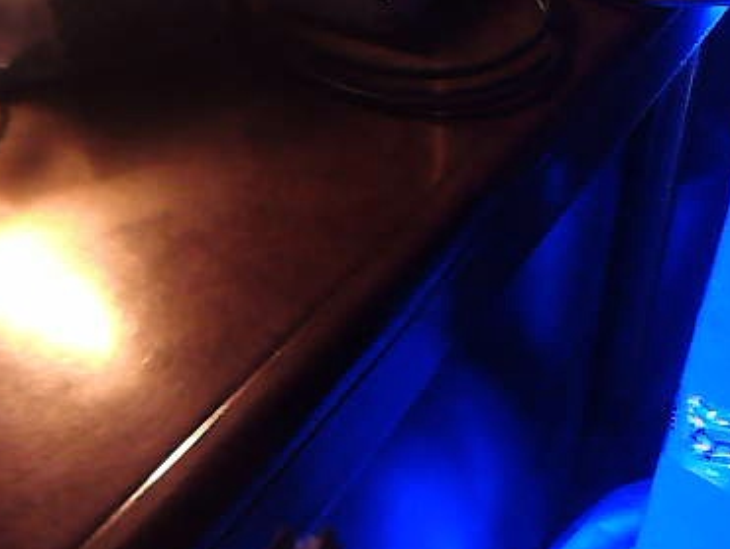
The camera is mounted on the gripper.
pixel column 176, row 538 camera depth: 22.2 centimetres
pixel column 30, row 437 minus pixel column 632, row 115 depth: -17.5 centimetres
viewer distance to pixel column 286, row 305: 27.3 centimetres
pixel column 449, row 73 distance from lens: 37.1 centimetres
